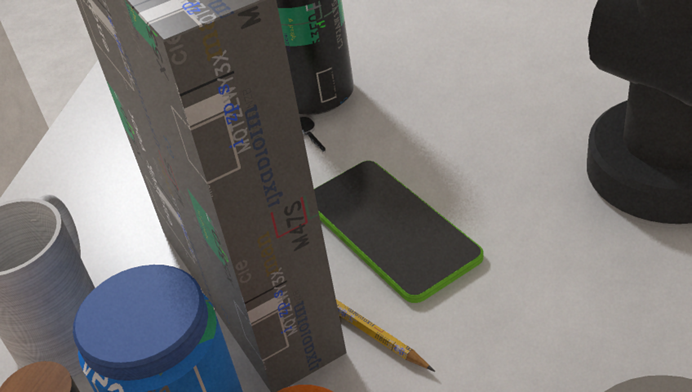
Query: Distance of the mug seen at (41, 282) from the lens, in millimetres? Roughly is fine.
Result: 556 mm
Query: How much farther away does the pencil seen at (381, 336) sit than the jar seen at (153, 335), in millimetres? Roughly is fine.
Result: 141 mm
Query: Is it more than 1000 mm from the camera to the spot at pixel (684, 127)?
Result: no
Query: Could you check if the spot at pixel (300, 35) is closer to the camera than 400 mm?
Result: no
